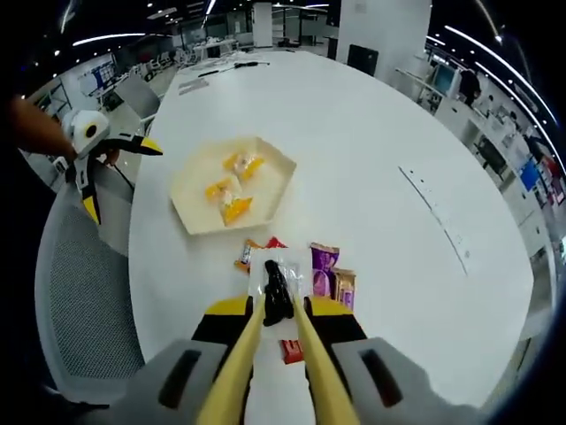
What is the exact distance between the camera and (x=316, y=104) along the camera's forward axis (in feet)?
1.64

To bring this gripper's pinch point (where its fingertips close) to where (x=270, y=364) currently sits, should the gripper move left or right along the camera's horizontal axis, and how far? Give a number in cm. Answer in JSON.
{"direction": "left", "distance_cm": 2.4}

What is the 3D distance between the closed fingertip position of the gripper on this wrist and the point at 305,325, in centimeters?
5.6

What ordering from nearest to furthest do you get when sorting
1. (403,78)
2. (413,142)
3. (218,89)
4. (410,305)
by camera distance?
1. (410,305)
2. (413,142)
3. (218,89)
4. (403,78)

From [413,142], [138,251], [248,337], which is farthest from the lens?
[413,142]

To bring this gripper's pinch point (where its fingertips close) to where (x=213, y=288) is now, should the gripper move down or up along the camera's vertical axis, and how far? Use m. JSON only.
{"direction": "down", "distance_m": 0.044}

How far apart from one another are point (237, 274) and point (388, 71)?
297.5 centimetres

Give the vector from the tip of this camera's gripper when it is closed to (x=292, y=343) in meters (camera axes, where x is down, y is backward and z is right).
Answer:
(0.097, -0.054, 0.003)

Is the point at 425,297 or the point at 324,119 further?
the point at 324,119

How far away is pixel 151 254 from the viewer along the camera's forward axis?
9.76 inches

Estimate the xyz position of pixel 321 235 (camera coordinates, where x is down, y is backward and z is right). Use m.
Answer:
(0.030, -0.270, 0.061)

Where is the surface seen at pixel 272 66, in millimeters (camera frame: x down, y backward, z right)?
(-821, -798, -41)

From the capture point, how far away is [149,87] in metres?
1.04

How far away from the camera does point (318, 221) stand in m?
0.28

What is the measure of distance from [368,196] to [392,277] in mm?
150

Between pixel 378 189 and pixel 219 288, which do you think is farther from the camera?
pixel 378 189

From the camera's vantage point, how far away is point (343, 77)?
2.371ft

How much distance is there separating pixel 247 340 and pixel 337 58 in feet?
11.84

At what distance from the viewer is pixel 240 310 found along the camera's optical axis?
0.09 meters

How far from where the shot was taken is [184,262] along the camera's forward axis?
9.61 inches

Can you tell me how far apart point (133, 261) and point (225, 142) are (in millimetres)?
281

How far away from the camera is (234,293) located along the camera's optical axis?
22.4cm

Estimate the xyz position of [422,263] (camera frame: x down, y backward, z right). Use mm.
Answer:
(82, -238, 238)

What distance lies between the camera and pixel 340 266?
0.24 m

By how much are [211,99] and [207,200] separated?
474 millimetres

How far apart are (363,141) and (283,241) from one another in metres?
0.33

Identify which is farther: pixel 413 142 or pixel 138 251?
pixel 413 142
